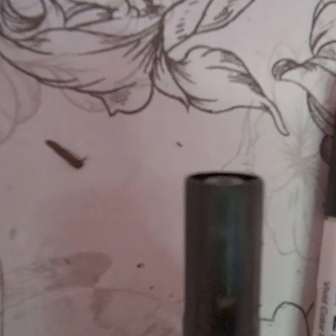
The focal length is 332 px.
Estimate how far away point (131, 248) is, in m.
0.093
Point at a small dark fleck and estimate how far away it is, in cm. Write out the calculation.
Location: (66, 153)
Opposite edges: (46, 144), (83, 165)
Span in pixels = √((83 − 46)² + (165 − 144)²) = 43 px
True span ≈ 1.1 cm
Depth = focal length × true span / span in pixels = 332 × 1.1 / 43 = 8.5 cm
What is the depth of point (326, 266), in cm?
9.8
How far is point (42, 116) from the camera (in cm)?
8.7
